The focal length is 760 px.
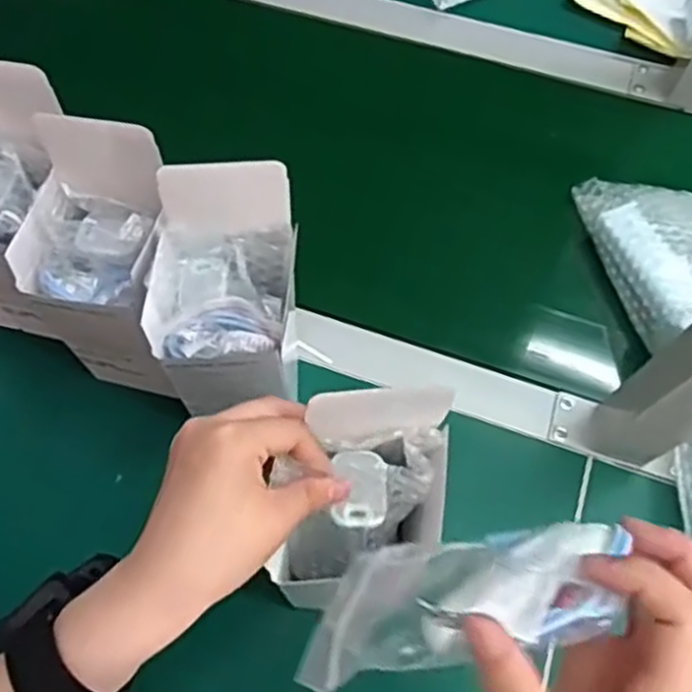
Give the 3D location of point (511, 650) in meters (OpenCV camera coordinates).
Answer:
(0.053, 0.098, 0.264)

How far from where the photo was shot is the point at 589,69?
0.72 meters

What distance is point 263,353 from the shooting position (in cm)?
44.2

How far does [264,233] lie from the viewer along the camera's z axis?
17.00 inches

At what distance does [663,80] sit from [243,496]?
589mm

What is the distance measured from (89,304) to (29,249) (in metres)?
0.05

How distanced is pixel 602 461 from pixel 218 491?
356 mm

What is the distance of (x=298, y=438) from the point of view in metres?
0.37

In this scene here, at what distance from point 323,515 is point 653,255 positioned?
0.35 metres

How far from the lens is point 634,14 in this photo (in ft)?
2.41

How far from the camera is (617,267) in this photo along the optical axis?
0.62 metres

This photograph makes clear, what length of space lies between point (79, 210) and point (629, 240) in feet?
1.37

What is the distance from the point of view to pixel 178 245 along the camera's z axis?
431 millimetres

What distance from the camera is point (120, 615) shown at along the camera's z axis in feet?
1.08

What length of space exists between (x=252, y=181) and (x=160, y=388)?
21.5 cm

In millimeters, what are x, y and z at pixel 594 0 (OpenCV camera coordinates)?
(240, -339, 744)

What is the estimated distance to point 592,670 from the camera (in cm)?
30.9

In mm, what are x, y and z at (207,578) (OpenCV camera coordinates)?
(-62, 100, 336)
